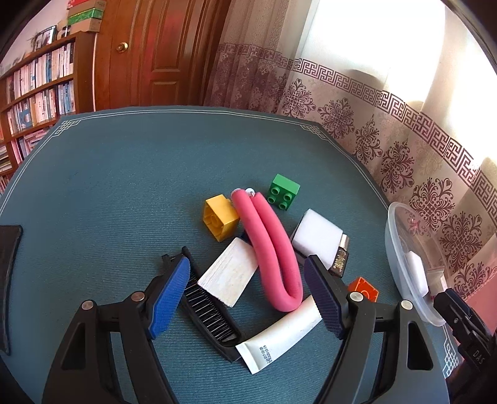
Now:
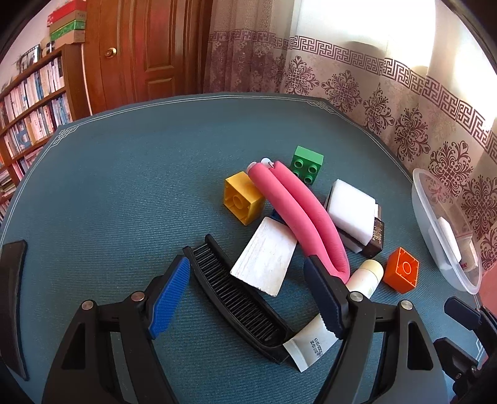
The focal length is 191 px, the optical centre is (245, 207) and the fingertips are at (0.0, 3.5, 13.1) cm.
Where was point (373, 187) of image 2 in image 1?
[347, 216]
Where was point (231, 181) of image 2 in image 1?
[210, 203]
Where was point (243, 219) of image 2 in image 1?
[218, 236]
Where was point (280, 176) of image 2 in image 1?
[256, 205]
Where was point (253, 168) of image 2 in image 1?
[235, 194]
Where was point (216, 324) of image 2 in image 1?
[183, 322]
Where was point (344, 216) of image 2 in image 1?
[309, 244]
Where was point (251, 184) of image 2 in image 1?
[229, 207]
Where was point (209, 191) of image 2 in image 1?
[191, 207]
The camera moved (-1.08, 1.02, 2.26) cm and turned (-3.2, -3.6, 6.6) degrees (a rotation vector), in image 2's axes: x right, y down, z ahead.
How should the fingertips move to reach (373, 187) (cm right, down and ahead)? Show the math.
Same point in image 1: (347, 216)
Lens distortion: too large to triangulate
Depth ≈ 22.1 cm
Right of the camera ≈ 17.7 cm
Down from the camera ≈ -2.8 cm
From the fingertips = (right, down, depth) - fingertips = (17.7, -2.8, 22.1) - (0.0, 3.5, 13.1) = (17.7, -6.3, 9.0) cm
Would closing now pinch that exact spot? no
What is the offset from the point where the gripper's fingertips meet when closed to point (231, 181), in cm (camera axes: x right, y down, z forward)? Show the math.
Same point in image 1: (210, 203)
Lens distortion: small
With the camera's turn undone = (210, 203) rotated by (3.2, 3.6, -6.6) degrees = (221, 196)
Parallax in y = 196 - 181 = 15 px
Pixels from centre = 196 - 207 = -11 px
Depth = (focal length * move down - pixels from centre * move ahead) / parallax = (191 * 1.02 - (-11) * 2.26) / 15 = (194.82 - (-24.86)) / 15 = 219.68 / 15 = 14.6 cm
Right of the camera = (x - centre x) * depth / focal length = (231 - 245) * 14.6 / 191 = -1.1 cm
Down from the camera = (y - centre y) * depth / focal length = (181 - 207) * 14.6 / 191 = -2.0 cm
From the fingertips = (right, down, depth) - fingertips = (-1.1, -2.0, 14.6) - (0.0, 3.5, 13.1) = (-1.1, -5.5, 1.5) cm
Would closing now pinch that exact spot? no
